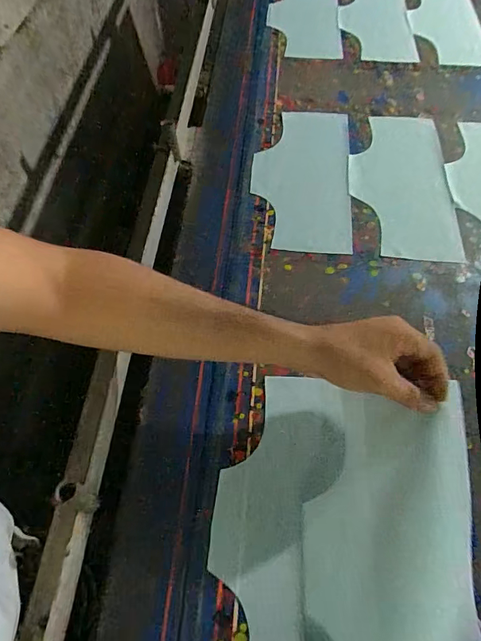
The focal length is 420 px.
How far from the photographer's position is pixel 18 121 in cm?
102.5

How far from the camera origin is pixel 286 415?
466 mm

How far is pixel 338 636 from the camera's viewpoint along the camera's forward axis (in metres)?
0.356

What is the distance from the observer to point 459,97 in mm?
800

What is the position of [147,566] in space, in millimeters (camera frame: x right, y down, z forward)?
(-88, 233, 398)

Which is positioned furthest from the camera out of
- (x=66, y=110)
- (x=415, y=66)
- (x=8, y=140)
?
(x=66, y=110)

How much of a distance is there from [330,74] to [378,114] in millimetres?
155

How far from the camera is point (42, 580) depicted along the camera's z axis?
360 mm

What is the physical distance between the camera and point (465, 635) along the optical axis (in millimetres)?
334

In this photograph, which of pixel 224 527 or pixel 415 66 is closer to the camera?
pixel 224 527

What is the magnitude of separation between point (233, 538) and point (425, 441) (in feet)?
0.681

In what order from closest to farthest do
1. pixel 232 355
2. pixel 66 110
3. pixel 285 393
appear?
pixel 232 355 → pixel 285 393 → pixel 66 110

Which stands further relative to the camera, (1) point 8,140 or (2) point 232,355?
(1) point 8,140

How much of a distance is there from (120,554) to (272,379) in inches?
9.19

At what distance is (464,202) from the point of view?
2.115 feet

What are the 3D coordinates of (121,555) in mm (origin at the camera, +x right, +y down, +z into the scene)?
(-113, 224, 401)

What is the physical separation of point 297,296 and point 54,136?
1.045m

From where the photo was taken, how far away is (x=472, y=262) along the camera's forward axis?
0.584 meters

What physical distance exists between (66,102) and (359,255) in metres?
1.113

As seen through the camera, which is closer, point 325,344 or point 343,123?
point 325,344

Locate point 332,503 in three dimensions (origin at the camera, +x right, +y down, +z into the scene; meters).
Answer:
(0.090, 0.178, 0.409)

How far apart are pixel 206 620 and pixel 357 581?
13.9 centimetres

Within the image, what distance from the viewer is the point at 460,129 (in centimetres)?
73.7
